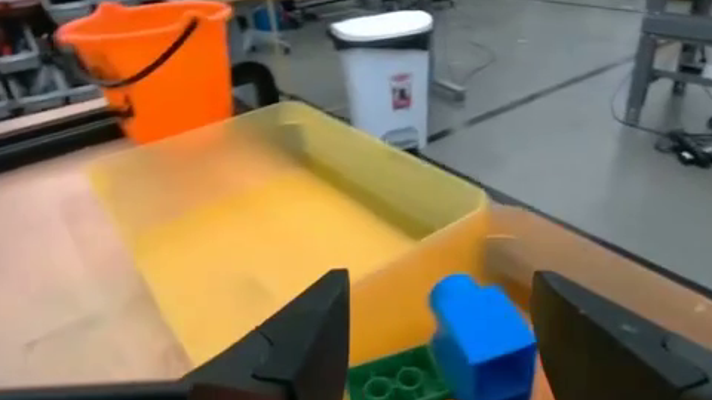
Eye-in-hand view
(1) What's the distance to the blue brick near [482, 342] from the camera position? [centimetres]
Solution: 19.8cm
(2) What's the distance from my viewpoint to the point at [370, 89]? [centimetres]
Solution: 215.4cm
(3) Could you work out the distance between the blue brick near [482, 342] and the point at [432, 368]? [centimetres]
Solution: 5.2cm
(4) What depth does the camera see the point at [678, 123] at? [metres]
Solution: 2.293m
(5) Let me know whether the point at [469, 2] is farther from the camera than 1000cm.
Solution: no
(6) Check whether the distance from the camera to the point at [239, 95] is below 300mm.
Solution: no
